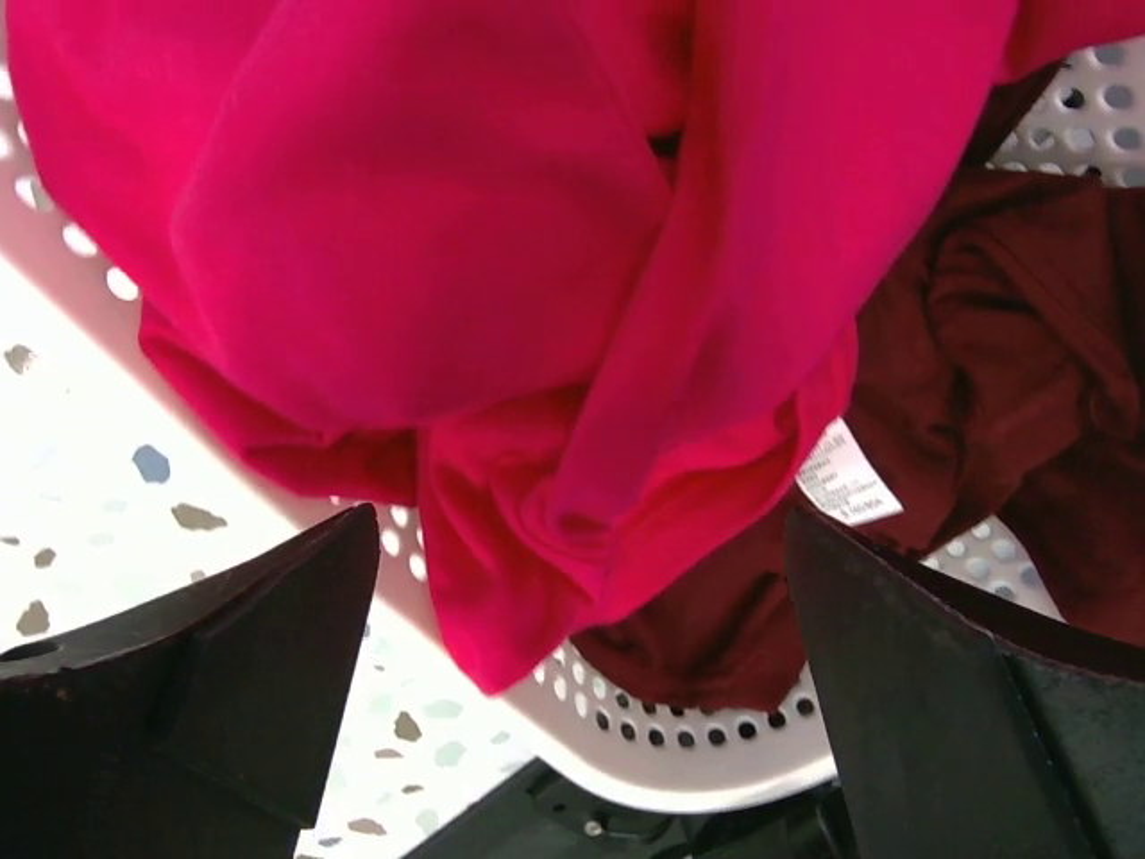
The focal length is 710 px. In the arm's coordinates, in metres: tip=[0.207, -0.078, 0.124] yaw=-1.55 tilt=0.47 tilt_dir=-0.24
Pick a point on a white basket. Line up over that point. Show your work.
White basket: at (1079, 115)
Where the gripper would land: (575, 503)
Gap right in the image ≈ 0.141 m
Gap up in the image ≈ 0.080 m
Image right, in the arm's axes = (cos(yaw), sin(yaw)) = (cos(-1.55), sin(-1.55)) = (0.021, -1.000)
Image up, in the arm's axes = (-sin(yaw), cos(yaw)) = (1.000, 0.021)
Move = gap right × image right + gap up × image up = 0.141 × (0.021, -1.000) + 0.080 × (1.000, 0.021) = (0.083, -0.139) m
New position = tip + move = (0.207, -0.078) + (0.083, -0.139) = (0.290, -0.217) m
Distance to move = √(0.083² + (-0.139)²) = 0.162 m
Lined up before moving (within 0.02 m)? 0.162 ≥ 0.02, so no
